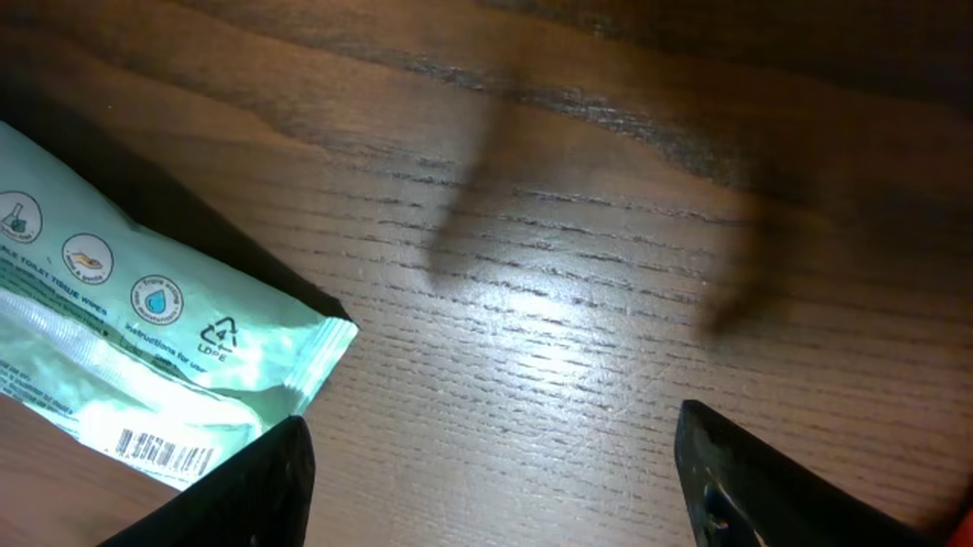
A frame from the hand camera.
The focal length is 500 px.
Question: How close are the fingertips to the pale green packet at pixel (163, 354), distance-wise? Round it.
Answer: 9 centimeters away.

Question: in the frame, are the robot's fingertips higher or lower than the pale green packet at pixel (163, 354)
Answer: The robot's fingertips are lower in the frame.

